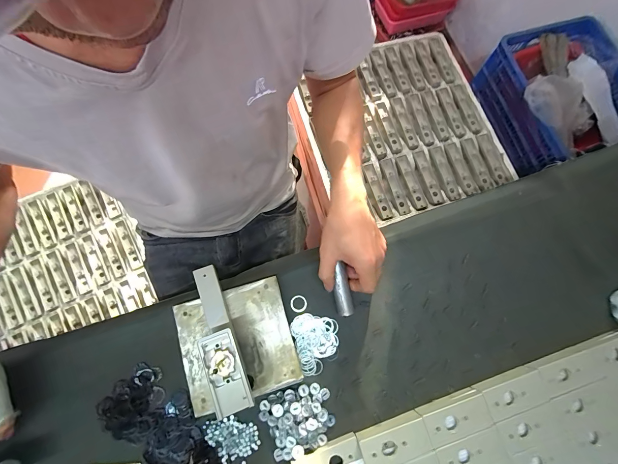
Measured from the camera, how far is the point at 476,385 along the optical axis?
420mm

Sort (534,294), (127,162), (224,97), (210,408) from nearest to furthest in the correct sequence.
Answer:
1. (224,97)
2. (127,162)
3. (210,408)
4. (534,294)

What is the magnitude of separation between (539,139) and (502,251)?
0.65 metres

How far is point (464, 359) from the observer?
444 millimetres

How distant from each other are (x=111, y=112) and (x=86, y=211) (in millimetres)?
791

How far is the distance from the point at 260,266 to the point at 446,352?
32.4 centimetres

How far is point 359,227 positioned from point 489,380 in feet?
1.00

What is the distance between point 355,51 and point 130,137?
29.4 cm

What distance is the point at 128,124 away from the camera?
255 mm

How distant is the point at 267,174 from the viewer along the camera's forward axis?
515 millimetres

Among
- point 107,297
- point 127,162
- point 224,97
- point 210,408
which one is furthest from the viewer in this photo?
point 107,297

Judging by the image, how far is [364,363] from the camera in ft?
1.40

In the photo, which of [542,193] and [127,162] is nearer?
[127,162]

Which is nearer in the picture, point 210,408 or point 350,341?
point 210,408

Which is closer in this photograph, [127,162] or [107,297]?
[127,162]

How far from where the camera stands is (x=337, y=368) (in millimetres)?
421

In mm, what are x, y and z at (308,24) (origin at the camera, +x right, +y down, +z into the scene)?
(0, -208, 285)

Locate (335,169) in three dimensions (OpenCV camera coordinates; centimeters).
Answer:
(3.7, -8.9, 40.6)

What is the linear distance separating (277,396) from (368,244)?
24.6 centimetres

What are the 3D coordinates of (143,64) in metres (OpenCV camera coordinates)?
(-0.125, -0.126, 0.213)

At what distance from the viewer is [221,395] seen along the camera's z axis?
332 mm

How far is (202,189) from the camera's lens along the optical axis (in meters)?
0.39

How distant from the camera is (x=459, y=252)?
1.576 feet
